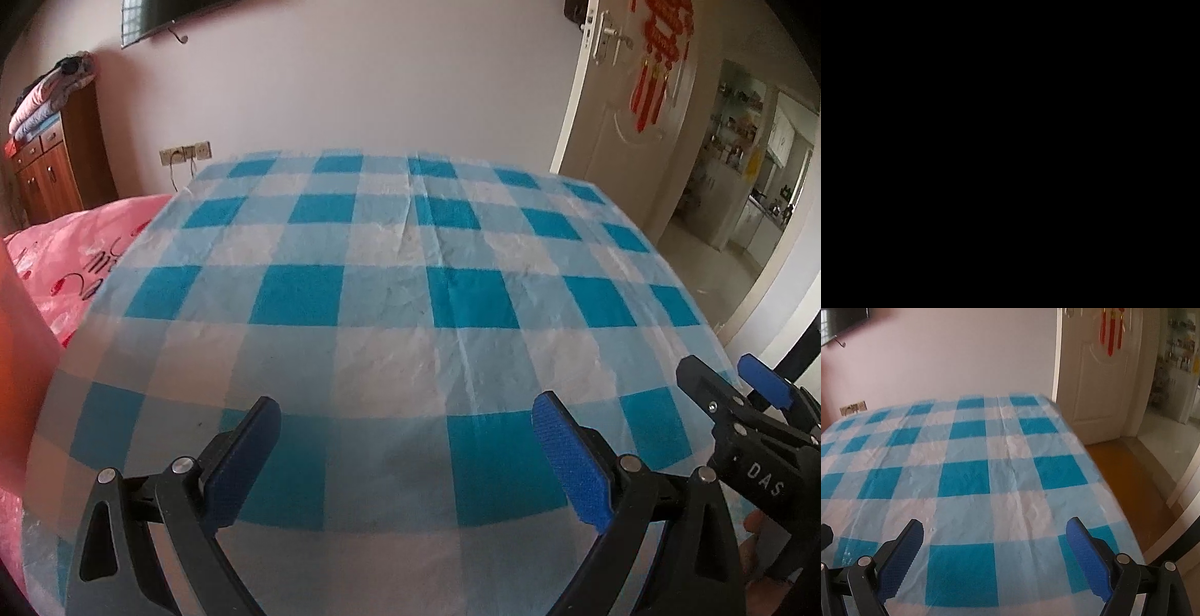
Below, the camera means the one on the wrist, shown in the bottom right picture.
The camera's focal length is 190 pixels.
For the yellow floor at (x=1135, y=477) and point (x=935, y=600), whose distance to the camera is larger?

The yellow floor at (x=1135, y=477).

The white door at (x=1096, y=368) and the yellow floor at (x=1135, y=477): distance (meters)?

0.803 m.

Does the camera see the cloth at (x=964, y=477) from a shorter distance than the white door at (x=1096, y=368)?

Yes.

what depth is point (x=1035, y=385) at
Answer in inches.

54.1 in.

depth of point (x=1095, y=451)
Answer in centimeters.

135.5 cm.

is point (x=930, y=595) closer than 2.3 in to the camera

No.

